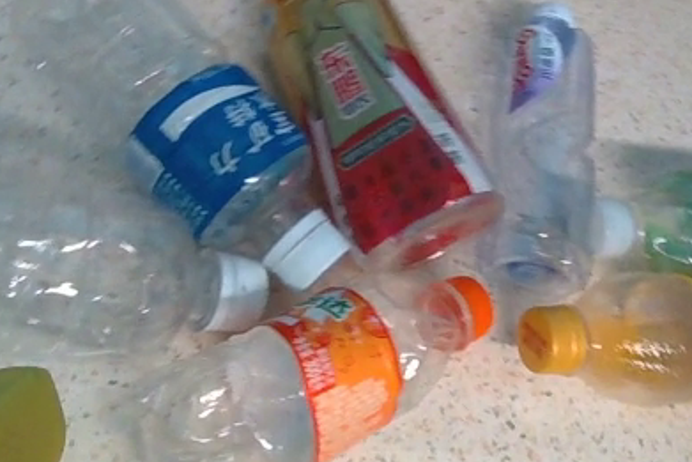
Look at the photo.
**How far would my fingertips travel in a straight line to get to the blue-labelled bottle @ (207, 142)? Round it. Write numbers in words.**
eighteen centimetres

